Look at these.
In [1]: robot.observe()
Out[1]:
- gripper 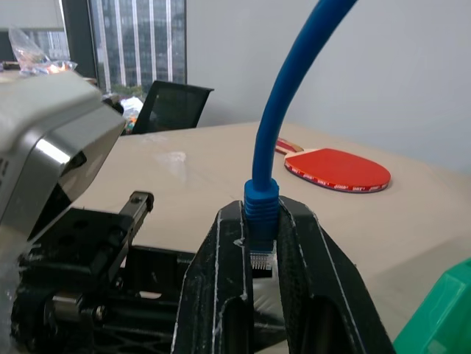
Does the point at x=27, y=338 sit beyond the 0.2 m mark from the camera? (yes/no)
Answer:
no
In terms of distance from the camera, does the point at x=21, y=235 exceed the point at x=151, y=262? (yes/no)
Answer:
no
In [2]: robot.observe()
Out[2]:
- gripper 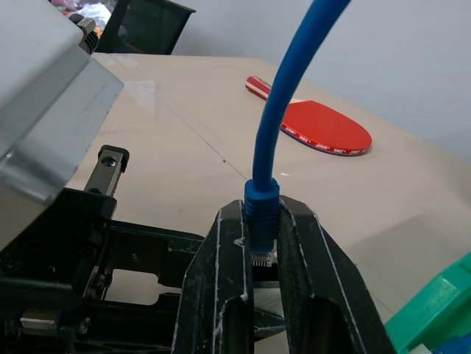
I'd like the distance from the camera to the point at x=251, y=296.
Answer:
0.059 m
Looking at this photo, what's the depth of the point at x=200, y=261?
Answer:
0.067 m
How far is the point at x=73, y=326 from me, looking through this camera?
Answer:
0.094 m
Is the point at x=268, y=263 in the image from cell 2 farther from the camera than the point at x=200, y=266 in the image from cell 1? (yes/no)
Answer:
yes
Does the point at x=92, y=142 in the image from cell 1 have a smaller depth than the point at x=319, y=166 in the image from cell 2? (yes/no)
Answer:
yes
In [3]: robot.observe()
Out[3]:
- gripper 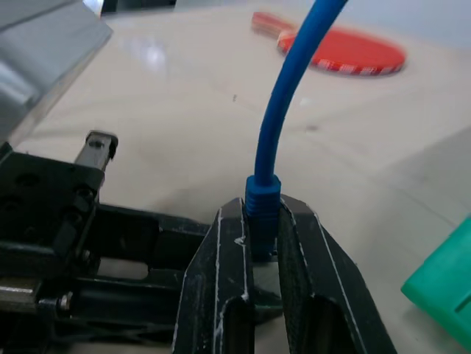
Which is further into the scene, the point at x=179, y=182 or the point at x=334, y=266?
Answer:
the point at x=179, y=182
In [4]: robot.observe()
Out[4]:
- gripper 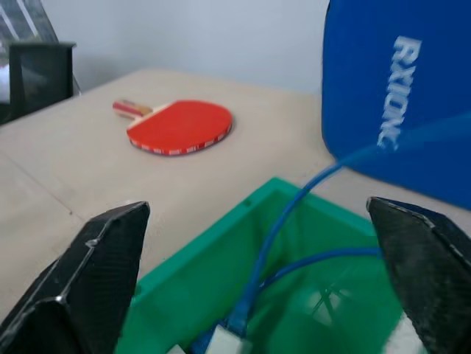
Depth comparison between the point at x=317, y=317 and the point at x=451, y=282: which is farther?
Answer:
the point at x=317, y=317
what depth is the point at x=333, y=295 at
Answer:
0.195 m
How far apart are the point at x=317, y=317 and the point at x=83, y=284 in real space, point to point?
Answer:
0.173 m
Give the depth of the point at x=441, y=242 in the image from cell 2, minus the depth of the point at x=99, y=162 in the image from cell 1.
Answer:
0.162 m
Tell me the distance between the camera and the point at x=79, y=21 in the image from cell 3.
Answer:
0.078 m
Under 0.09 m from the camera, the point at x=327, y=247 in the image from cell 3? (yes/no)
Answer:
yes
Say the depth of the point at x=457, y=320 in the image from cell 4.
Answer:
0.063 m
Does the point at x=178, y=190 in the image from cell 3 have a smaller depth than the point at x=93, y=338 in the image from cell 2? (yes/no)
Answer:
no
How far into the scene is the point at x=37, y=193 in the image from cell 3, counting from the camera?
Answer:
0.084 m
